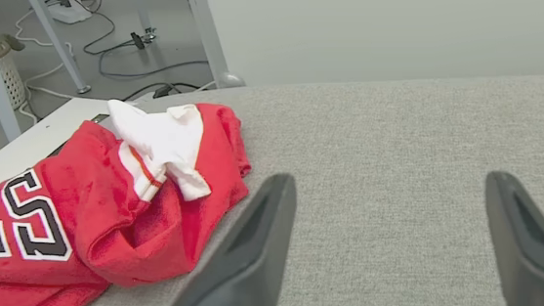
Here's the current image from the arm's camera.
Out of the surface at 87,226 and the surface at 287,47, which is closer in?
the surface at 87,226

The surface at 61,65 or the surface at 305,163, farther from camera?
the surface at 61,65

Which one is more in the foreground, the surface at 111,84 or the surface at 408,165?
the surface at 408,165

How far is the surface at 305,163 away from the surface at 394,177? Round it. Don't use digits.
seven centimetres

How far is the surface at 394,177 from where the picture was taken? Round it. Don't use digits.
thirty-two centimetres

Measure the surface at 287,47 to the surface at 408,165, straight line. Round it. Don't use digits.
forty-three centimetres

